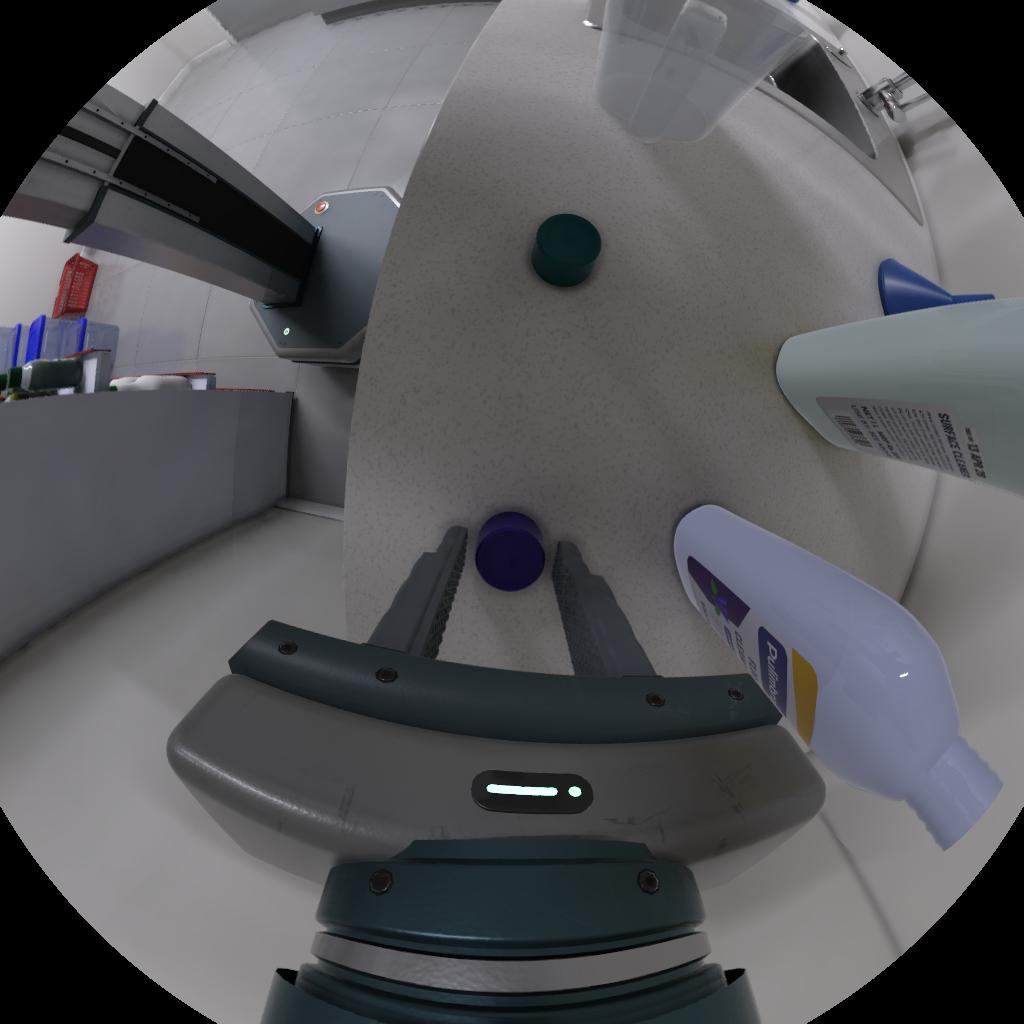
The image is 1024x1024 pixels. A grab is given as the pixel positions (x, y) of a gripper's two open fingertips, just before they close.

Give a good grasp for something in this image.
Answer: [[461, 543], [557, 544]]

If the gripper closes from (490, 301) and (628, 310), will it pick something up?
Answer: No

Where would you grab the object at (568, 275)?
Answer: [[515, 244], [609, 273]]

